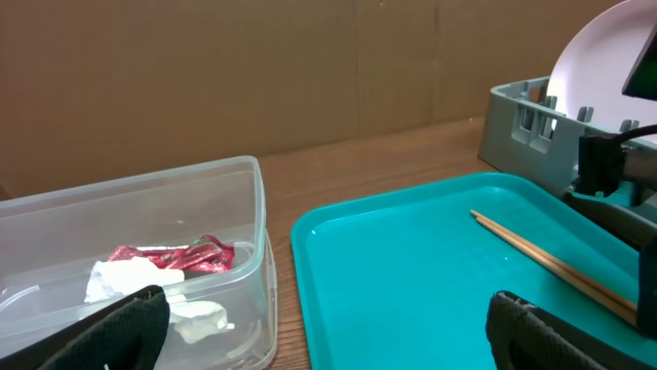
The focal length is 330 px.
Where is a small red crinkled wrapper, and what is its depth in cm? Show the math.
Location: (206, 256)
Opposite edges: (119, 246), (234, 255)
Size in pixels = sqrt((234 - 119)^2 + (255 - 246)^2) = 115 px
True size ≈ 10.8 cm
Distance = focal length * true size / size in pixels = 330 * 10.8 / 115 = 31.0 cm
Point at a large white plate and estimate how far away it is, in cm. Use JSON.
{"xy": [598, 57], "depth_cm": 42.4}
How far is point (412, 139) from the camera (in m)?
0.598
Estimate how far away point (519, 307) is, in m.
0.081
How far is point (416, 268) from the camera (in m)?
0.328
